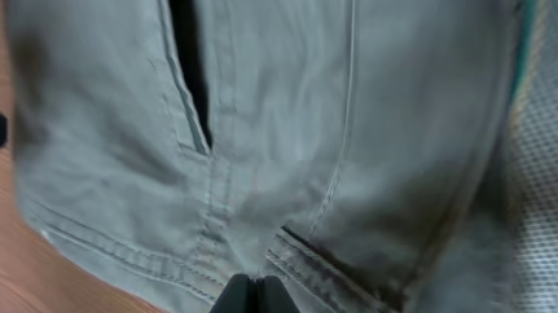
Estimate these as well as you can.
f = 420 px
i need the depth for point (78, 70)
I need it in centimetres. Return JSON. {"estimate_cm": 23.6}
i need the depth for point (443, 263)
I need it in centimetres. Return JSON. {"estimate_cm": 14.8}
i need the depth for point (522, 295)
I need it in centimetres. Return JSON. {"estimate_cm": 14.5}
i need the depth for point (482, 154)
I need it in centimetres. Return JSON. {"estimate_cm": 13.5}
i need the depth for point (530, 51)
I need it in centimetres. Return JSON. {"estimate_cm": 12.3}
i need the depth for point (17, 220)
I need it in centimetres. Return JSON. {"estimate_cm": 37.0}
